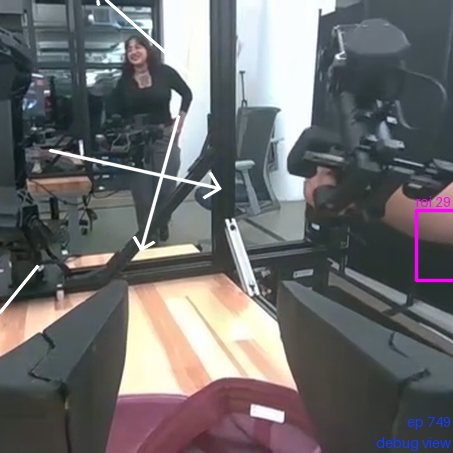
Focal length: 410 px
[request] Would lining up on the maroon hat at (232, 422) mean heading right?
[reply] yes
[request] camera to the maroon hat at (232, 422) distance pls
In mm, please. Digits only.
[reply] 374
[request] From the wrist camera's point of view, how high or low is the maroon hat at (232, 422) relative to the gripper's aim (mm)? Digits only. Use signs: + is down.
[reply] +238
